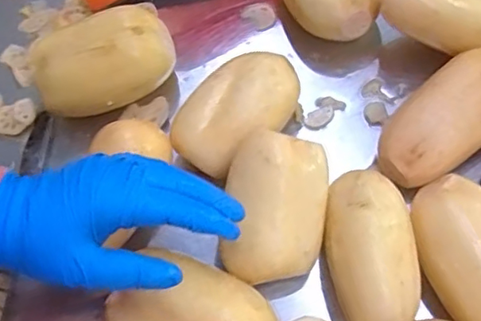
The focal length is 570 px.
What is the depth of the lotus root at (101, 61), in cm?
51.5
